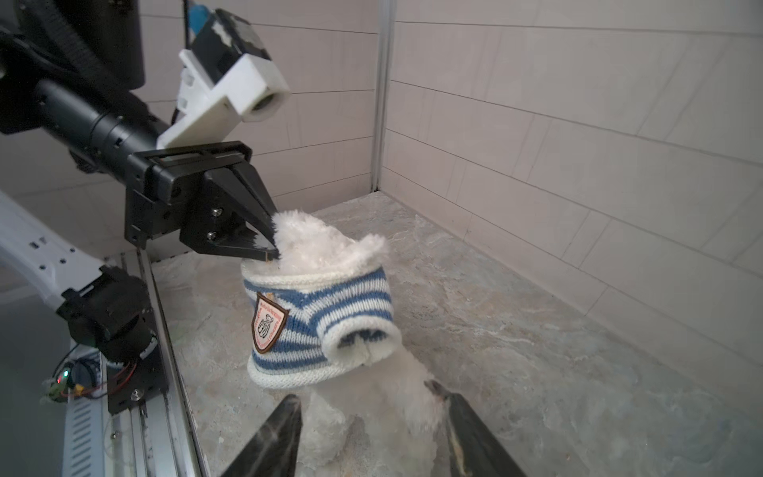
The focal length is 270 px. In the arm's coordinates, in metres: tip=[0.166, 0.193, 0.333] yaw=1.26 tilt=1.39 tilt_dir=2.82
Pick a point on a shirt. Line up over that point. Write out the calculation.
Shirt: pixel (318, 314)
Going straight down, the gripper lands: below the picture
Offset right in the picture ≈ -0.027 m
Offset up in the picture ≈ 0.067 m
Picture right, in the arm's axes = (cos(yaw), sin(yaw)) = (cos(1.26), sin(1.26)) = (0.306, 0.952)
Picture up, in the arm's axes = (-sin(yaw), cos(yaw)) = (-0.952, 0.306)
Move = offset right · picture right + offset up · picture up = -0.027 · (0.306, 0.952) + 0.067 · (-0.952, 0.306) = (-0.072, -0.005) m
New position = tip + move = (0.166, 0.193) + (-0.072, -0.005) = (0.094, 0.188) m
Distance to move = √((-0.072)² + (-0.005)²) = 0.072 m
Lined up already (within 0.02 m)? 0.072 ≥ 0.02, so no
